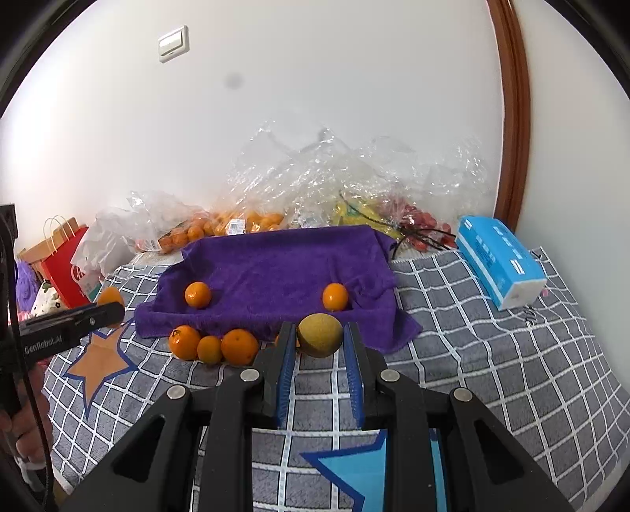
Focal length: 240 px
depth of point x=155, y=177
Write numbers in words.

fifty-one centimetres

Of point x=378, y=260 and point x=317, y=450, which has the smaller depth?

point x=317, y=450

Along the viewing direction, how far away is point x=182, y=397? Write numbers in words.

six centimetres

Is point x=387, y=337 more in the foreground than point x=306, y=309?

yes

